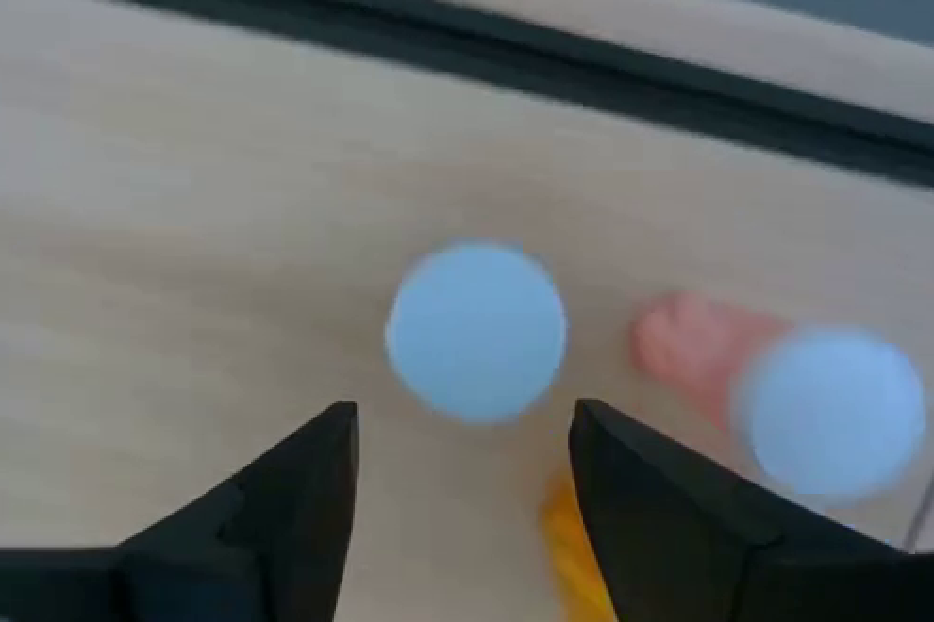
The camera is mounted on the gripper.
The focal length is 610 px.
1. Could a parallel gripper set to 3 inches close around the large white cap at (827, 406)? Answer yes or no.
yes
2. depth of the large white cap at (827, 406)
about 3.7 inches
